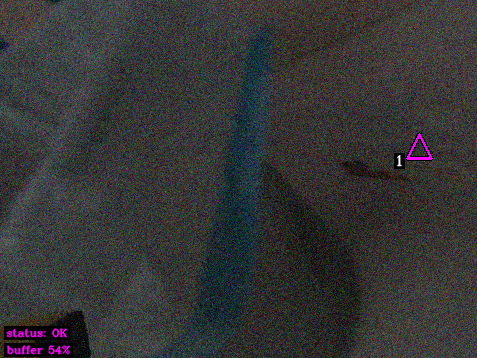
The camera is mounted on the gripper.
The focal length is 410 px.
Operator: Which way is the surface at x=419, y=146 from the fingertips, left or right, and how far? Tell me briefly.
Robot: About 11.0 cm to the right, I think.
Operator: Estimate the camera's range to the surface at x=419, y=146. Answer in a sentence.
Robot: I'd estimate 33.6 cm.
